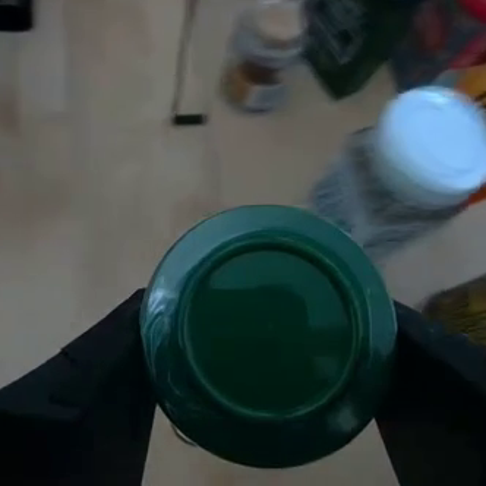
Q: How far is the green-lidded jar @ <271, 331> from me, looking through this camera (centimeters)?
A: 8.0
